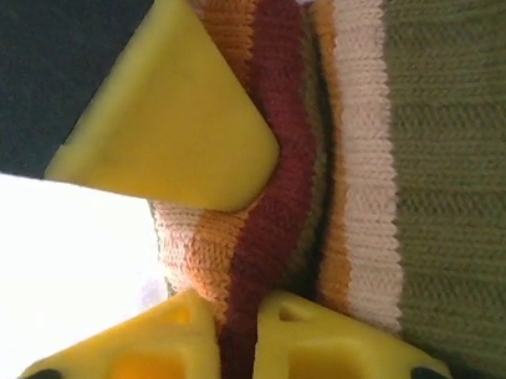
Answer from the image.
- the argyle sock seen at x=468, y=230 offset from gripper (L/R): 3.8 cm right
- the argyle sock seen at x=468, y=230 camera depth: 7.7 cm
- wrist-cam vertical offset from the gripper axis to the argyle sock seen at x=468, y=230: 2.5 cm up
